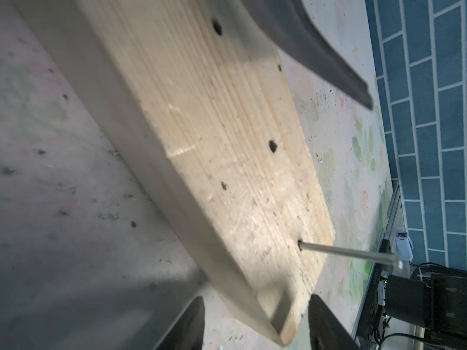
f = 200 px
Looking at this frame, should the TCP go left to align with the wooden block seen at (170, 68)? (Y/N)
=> Y
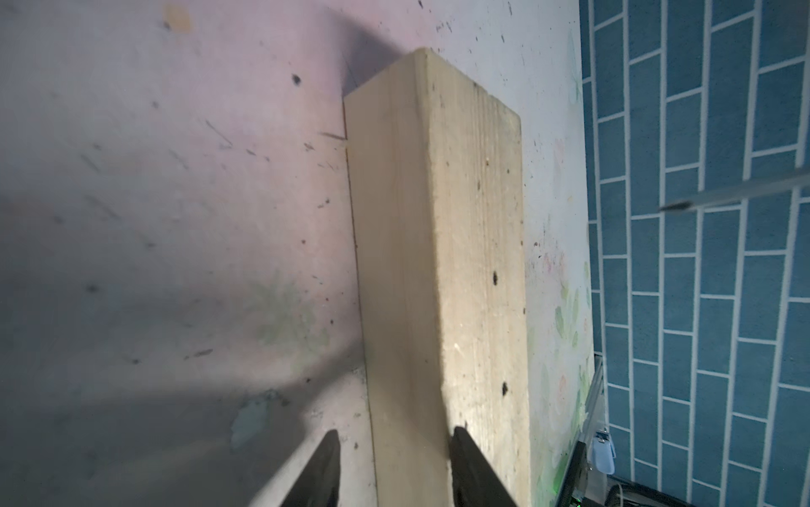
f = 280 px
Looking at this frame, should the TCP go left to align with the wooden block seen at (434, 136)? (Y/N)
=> N
